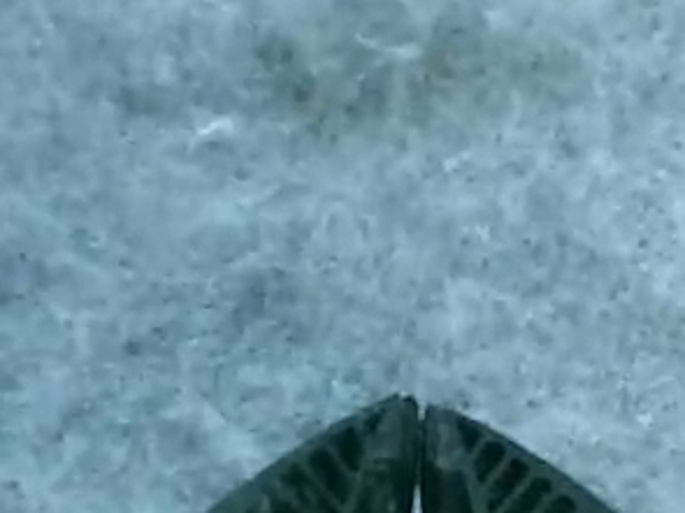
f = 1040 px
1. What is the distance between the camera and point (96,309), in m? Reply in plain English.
Relative to the camera, point (96,309) sits at a depth of 0.143 m.
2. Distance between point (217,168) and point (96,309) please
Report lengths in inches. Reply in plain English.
Taking depth into account, point (217,168) and point (96,309) are 0.9 in apart.
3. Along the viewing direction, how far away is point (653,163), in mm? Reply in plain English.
Point (653,163) is at a depth of 137 mm.
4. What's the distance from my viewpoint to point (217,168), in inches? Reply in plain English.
Point (217,168) appears at a camera distance of 5.7 in.
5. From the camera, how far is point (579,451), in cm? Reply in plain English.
The estimated depth of point (579,451) from the camera is 13.4 cm.
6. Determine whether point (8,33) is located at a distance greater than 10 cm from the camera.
yes
